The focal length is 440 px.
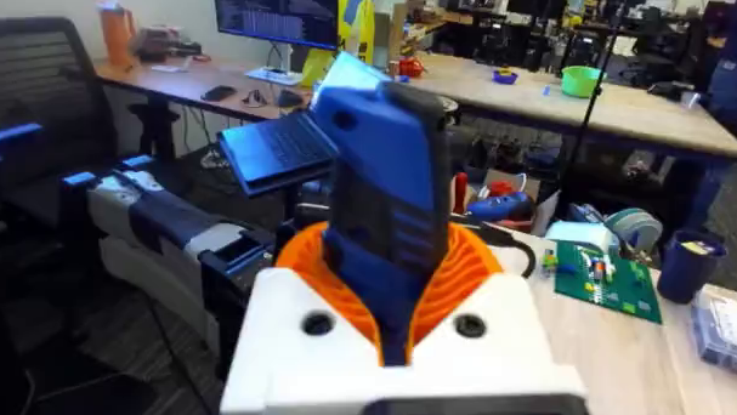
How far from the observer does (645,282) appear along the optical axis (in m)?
0.758

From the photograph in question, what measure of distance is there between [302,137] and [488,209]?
0.530 metres

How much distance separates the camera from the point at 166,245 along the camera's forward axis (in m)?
0.437

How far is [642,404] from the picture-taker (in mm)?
544

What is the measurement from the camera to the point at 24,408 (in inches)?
52.36

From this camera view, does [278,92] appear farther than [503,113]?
No

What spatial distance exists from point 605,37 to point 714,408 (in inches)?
126.64

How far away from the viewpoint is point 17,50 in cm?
168.1

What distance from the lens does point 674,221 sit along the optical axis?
6.902 feet

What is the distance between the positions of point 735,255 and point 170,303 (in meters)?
3.092

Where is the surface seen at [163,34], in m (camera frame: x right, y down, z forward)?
(-1.019, -0.862, 2.219)

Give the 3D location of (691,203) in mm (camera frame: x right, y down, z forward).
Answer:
(1511, -20, 2034)

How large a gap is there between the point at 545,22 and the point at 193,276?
17.178 ft

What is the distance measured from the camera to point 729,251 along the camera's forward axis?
8.310ft

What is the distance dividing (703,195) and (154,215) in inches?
92.25

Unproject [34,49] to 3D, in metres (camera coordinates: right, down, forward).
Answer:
(-1.279, -0.609, 1.726)

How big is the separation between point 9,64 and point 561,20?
4902mm

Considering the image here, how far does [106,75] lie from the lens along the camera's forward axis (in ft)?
6.130

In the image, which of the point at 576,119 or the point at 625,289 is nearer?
the point at 625,289

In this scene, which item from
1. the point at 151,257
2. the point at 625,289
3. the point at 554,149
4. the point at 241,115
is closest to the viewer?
the point at 151,257

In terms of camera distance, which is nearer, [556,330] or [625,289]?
[556,330]

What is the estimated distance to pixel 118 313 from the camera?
182.6 cm

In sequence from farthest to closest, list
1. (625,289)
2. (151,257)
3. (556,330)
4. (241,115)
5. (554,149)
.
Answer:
(554,149) > (241,115) > (625,289) > (556,330) > (151,257)
